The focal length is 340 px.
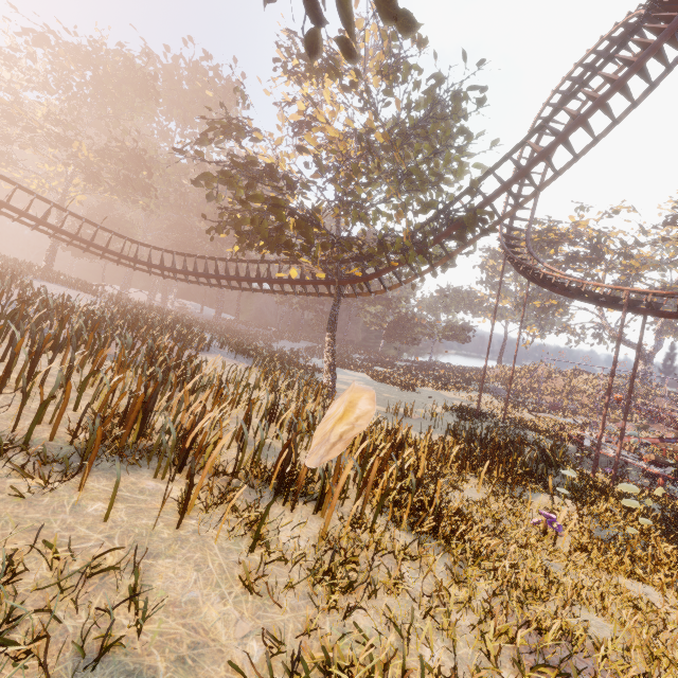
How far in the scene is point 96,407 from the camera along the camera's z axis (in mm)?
6902

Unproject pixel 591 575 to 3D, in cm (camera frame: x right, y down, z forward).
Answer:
(546, 511, 732)

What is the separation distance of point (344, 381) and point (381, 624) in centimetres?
2678

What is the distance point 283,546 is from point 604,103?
18863mm

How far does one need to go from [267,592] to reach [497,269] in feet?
267

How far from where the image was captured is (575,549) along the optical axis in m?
8.67

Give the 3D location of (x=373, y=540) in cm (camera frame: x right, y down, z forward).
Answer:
(50, 293, 492)

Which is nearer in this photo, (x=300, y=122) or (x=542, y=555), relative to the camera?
(x=542, y=555)

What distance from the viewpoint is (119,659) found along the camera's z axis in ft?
8.34

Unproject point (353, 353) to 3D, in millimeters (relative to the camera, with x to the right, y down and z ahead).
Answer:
(2529, 2529, 59938)

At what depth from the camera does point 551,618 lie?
462 centimetres

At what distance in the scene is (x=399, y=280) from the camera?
59.9 ft

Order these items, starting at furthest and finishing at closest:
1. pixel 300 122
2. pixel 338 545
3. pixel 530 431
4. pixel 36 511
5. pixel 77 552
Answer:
pixel 530 431 → pixel 300 122 → pixel 338 545 → pixel 36 511 → pixel 77 552

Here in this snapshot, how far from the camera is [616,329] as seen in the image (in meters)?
48.5

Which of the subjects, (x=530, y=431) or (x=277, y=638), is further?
(x=530, y=431)

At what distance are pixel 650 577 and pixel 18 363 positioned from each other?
15.3m

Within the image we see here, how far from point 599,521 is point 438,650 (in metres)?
9.36

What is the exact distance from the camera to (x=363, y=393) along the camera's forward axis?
1.20 meters

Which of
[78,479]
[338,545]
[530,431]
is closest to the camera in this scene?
[78,479]

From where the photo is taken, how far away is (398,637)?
12.1ft

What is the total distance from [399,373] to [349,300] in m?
31.5

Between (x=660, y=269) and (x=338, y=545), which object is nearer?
(x=338, y=545)

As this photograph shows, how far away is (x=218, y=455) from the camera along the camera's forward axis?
6.73 metres
